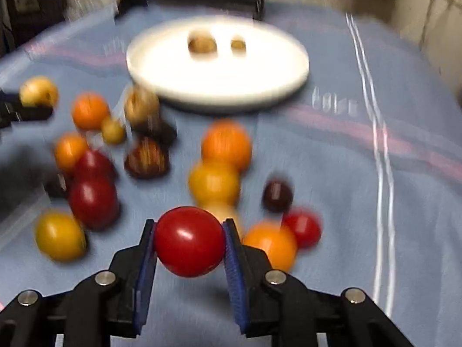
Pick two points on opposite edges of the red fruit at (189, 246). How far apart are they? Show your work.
Actual size ~ 3.0 cm
Opposite edges: (189, 206), (189, 278)
Size in pixels = 278 - 206 = 72 px
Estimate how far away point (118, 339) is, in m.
0.145
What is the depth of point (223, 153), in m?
0.223
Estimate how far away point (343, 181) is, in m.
0.227
